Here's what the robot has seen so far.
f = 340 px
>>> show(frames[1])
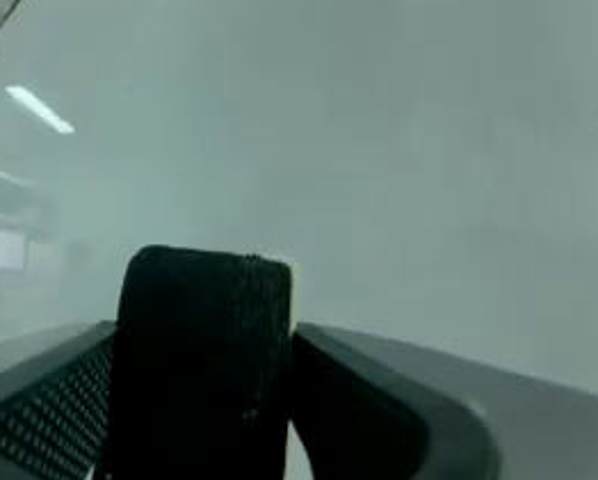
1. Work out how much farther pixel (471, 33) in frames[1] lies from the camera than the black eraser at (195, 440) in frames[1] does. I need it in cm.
Approximately 4 cm
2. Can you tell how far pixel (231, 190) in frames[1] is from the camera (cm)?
Approximately 20 cm
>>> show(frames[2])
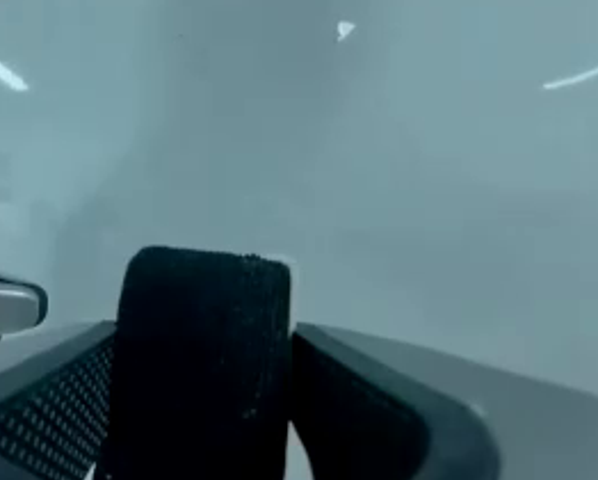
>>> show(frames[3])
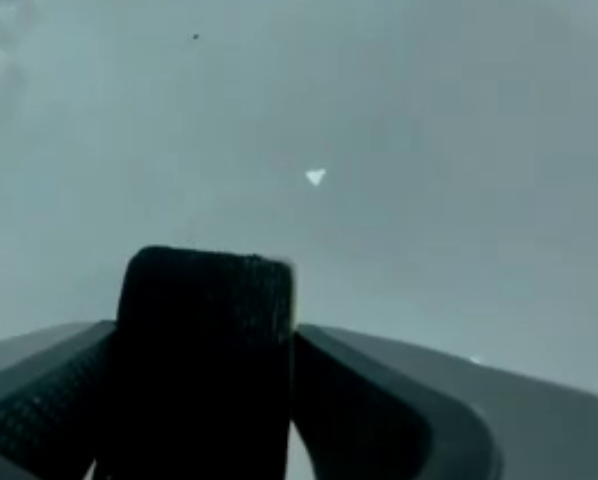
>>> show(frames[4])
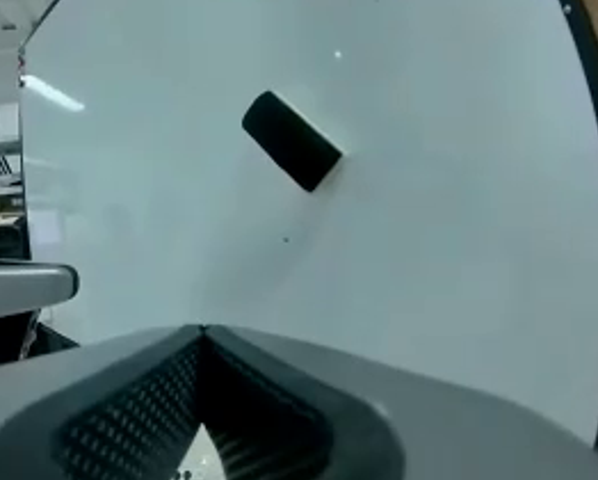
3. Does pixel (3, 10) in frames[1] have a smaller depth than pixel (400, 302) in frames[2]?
No
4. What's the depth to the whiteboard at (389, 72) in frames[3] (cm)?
Approximately 16 cm
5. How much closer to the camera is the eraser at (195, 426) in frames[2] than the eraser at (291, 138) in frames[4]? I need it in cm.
28 cm
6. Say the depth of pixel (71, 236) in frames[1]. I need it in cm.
Approximately 27 cm
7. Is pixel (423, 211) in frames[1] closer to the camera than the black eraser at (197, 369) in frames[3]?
No
